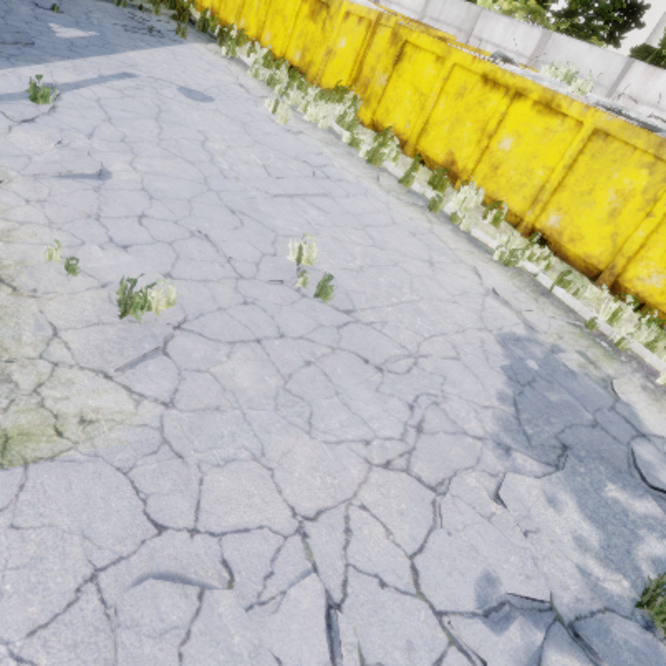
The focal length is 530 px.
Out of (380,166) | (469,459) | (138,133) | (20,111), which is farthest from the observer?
(380,166)

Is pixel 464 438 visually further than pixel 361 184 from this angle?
No

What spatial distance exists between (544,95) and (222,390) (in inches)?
365

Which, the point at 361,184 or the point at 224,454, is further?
the point at 361,184

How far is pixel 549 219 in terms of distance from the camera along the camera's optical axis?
10.8 metres

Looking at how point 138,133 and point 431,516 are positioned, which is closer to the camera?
point 431,516

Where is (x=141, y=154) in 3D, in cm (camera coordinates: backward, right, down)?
(-767, -299, -279)

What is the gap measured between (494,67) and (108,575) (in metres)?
11.6

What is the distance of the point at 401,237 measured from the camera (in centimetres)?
887

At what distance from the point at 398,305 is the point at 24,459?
4774 mm

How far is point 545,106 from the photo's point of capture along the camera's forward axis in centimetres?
1054

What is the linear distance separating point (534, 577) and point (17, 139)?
7.53 m

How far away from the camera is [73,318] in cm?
450

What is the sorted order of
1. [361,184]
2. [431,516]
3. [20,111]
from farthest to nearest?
1. [361,184]
2. [20,111]
3. [431,516]

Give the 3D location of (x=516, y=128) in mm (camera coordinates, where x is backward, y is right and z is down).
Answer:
(-11046, 3683, -4250)

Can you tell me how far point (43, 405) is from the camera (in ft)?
12.4

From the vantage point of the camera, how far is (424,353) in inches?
251

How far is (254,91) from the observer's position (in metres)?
12.9

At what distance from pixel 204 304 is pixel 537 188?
808 cm

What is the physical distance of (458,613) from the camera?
3.99 metres

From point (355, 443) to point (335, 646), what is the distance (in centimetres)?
166

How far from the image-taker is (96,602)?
302 cm

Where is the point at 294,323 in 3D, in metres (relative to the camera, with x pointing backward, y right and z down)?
(-5.81, -0.46, -0.13)
